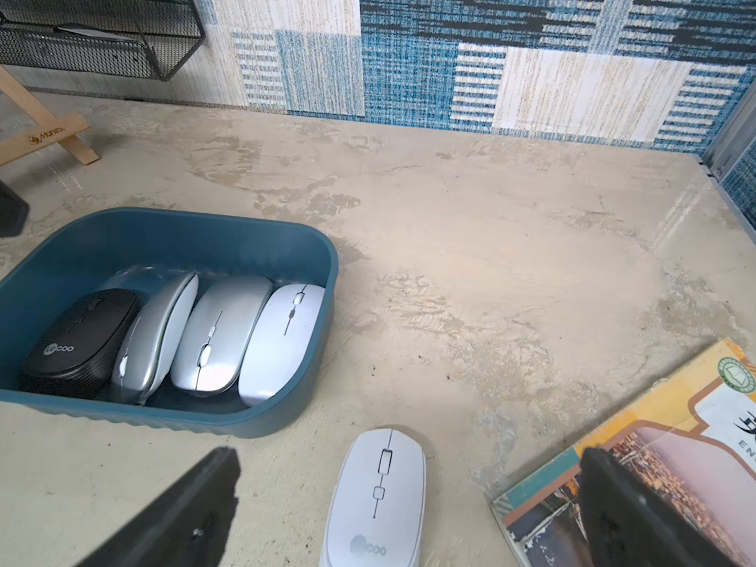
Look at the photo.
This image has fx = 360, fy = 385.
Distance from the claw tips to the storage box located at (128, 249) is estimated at 0.374 meters.
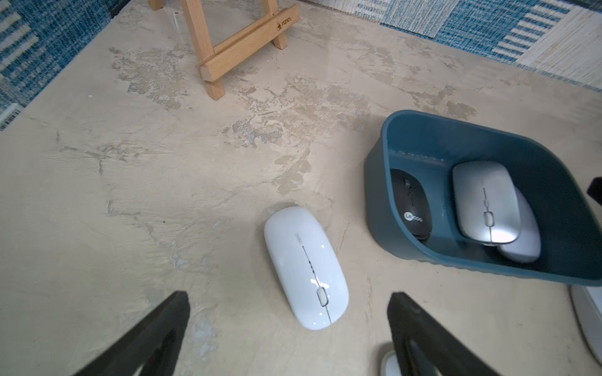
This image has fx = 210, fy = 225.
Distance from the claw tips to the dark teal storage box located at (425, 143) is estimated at 0.276 meters.
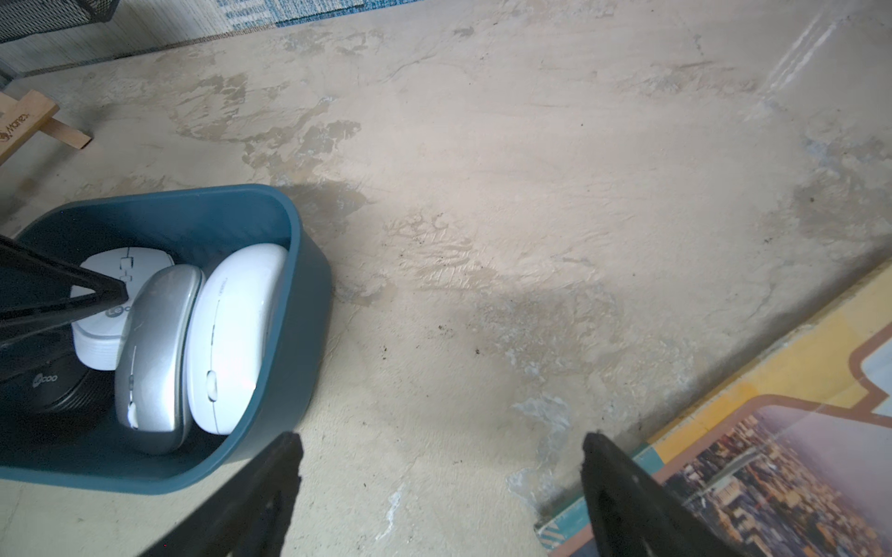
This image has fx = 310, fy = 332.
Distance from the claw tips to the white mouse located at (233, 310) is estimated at 0.155 meters.
